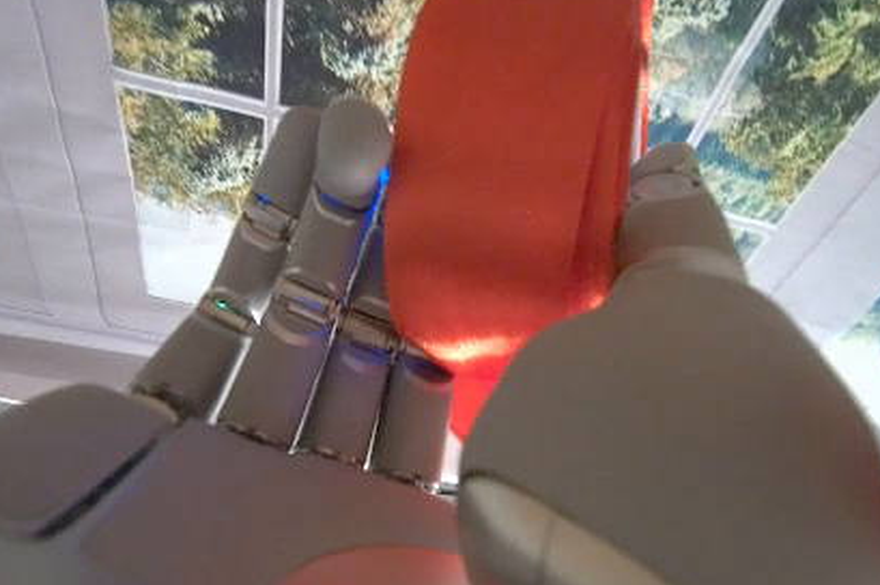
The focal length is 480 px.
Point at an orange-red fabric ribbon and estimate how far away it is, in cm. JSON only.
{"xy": [521, 125], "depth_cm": 8.1}
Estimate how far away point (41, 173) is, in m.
0.411
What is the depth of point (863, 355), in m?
0.528
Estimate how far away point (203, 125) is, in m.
0.385
